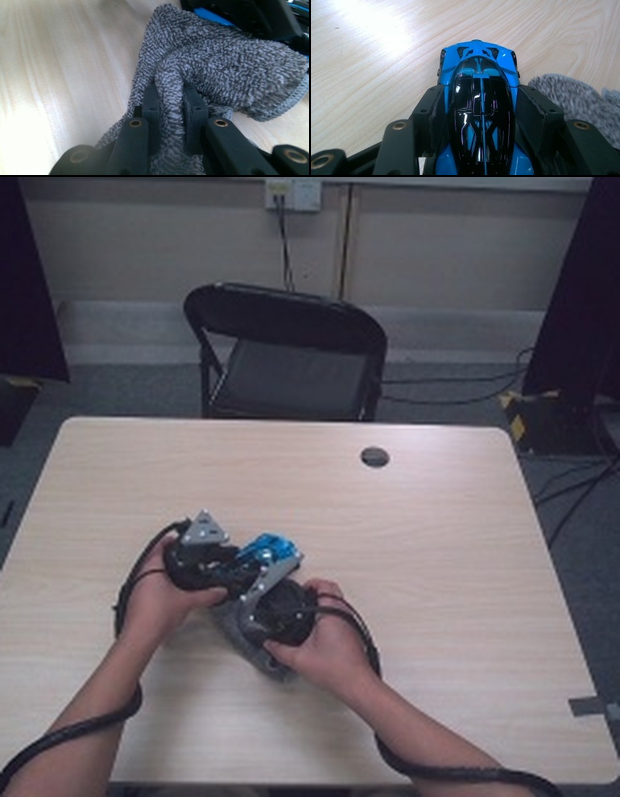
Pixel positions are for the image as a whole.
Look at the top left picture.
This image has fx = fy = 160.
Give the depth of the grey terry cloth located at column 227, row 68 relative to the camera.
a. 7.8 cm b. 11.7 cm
a.
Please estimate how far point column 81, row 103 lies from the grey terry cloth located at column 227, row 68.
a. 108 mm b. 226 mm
a.
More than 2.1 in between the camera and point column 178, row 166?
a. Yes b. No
a.
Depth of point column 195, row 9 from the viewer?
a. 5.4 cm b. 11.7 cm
b.
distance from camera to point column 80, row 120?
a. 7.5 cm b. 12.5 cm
b.
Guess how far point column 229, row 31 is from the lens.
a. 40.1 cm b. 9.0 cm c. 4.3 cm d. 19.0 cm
b.
